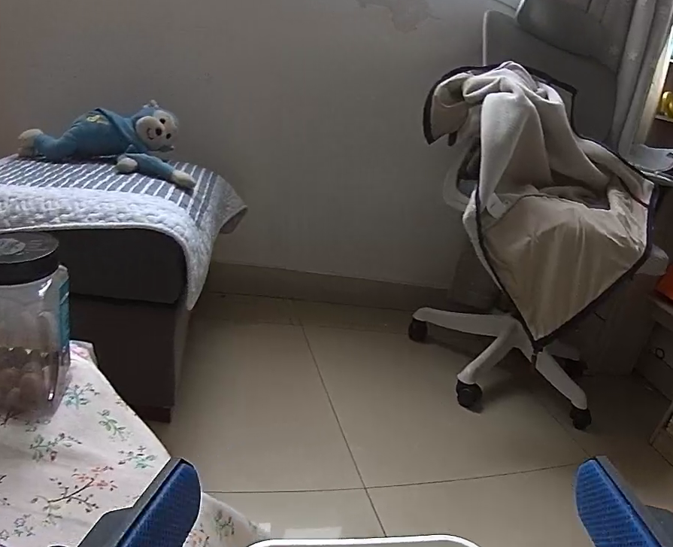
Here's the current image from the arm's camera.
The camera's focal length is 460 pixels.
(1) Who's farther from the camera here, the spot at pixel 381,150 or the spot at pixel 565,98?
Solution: The spot at pixel 381,150.
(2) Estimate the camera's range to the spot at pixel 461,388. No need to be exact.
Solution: 104 cm.
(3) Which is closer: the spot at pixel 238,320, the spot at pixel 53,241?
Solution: The spot at pixel 53,241.
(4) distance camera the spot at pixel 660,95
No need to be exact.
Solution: 137 cm.
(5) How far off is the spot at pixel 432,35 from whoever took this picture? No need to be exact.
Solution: 121 cm.
